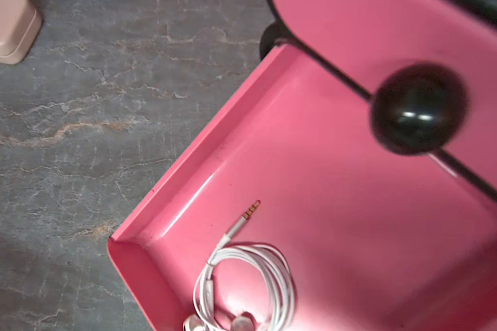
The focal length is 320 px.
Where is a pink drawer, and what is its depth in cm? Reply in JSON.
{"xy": [373, 236], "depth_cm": 19.1}
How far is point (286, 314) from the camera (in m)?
0.203
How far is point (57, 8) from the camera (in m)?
0.386
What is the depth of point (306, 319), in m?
0.204
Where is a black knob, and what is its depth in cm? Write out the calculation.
Pixel: (418, 108)
Edges: (387, 79), (449, 140)
Size in the image = sqrt((449 - 387)^2 + (140 - 79)^2) = 87 px
True size ≈ 2.9 cm
Depth = focal length * true size / size in the image = 320 * 2.9 / 87 = 10.7 cm
